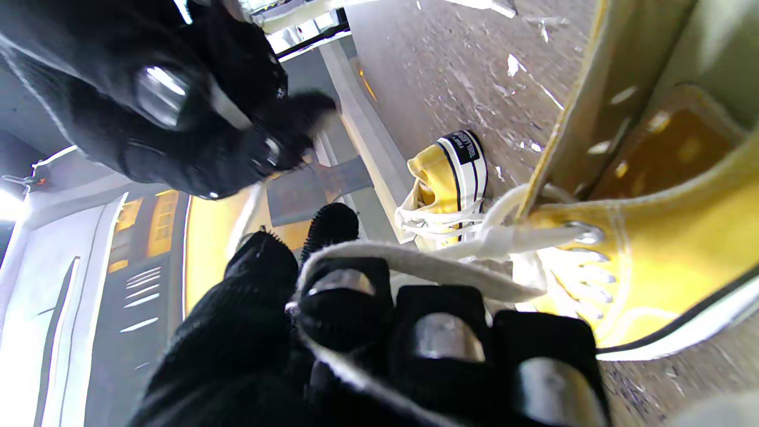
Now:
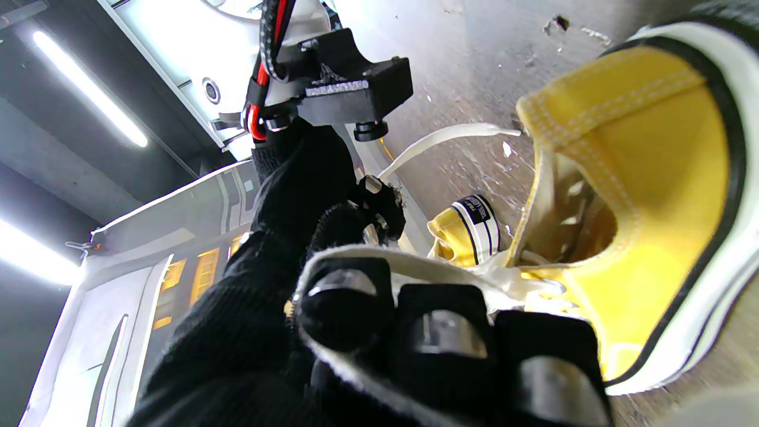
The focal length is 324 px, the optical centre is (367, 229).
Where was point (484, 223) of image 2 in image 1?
[471, 163]
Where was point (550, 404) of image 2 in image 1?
on the gripper
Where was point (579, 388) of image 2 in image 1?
on the gripper
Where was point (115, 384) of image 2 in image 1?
[69, 329]
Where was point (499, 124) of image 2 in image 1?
[506, 31]
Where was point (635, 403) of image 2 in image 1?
[627, 364]
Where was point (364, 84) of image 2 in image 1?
out of view
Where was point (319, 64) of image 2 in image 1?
out of view
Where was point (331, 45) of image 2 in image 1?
out of view
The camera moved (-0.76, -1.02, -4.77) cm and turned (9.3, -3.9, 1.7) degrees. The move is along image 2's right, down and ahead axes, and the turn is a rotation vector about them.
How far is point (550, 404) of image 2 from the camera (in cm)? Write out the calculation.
In image 1: it moves with the camera, so can't triangulate
Estimated depth ≈ 7.2 cm
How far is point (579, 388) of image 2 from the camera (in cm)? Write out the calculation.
In image 1: it moves with the camera, so can't triangulate
Estimated depth ≈ 7.4 cm
